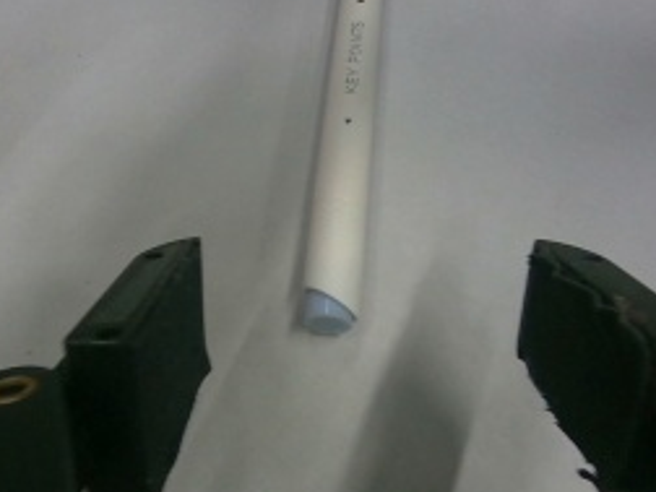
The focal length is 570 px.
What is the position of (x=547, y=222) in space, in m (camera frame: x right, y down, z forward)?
(0.057, -0.006, 0.149)

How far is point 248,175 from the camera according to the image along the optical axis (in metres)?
0.145

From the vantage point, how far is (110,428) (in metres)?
0.066

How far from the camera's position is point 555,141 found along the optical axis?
0.541 ft

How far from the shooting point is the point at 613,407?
73 mm

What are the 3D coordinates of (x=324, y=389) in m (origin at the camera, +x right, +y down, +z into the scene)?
(-0.001, 0.030, 0.119)

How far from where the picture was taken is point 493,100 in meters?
0.170

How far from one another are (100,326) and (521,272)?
0.343 ft

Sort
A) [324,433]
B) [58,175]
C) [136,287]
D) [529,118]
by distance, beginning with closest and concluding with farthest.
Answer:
[136,287], [324,433], [58,175], [529,118]

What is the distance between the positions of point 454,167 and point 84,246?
9.6cm

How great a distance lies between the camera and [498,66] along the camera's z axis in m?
0.178

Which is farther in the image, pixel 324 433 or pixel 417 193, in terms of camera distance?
pixel 417 193

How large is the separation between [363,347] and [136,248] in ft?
0.186

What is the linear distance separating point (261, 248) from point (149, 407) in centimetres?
6.8

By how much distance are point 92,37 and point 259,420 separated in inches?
4.76

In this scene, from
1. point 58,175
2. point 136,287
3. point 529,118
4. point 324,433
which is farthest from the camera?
point 529,118

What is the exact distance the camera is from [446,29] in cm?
18.5

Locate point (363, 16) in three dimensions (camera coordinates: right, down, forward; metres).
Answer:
(0.010, -0.066, 0.165)

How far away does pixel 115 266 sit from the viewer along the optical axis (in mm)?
127

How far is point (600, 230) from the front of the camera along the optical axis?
0.493 ft

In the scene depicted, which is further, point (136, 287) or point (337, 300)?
point (337, 300)

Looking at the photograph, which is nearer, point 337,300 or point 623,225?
point 337,300

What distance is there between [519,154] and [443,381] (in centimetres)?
7.2
